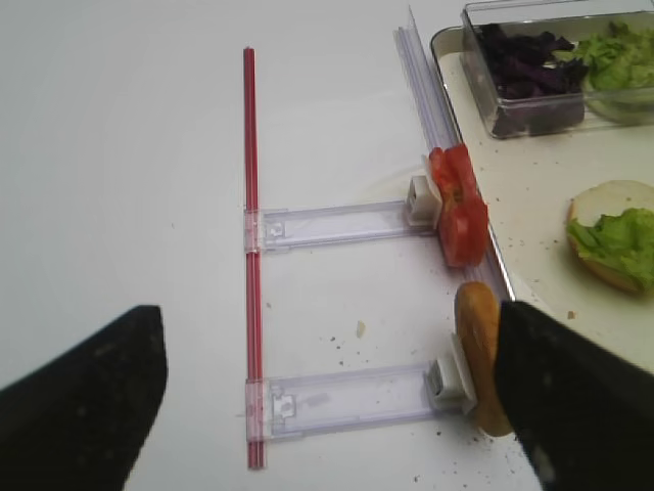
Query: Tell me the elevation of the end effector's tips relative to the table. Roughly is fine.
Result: 232 mm
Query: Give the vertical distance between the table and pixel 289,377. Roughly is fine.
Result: 0 mm
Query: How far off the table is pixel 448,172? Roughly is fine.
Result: 56 mm
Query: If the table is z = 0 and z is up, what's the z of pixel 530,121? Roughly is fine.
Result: 19 mm
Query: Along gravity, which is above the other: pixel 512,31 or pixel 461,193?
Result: pixel 461,193
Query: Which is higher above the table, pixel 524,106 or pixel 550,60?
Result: pixel 524,106
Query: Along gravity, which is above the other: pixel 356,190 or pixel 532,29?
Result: pixel 532,29
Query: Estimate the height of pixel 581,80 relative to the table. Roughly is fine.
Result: 16 mm
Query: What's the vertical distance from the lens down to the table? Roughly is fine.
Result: 349 mm
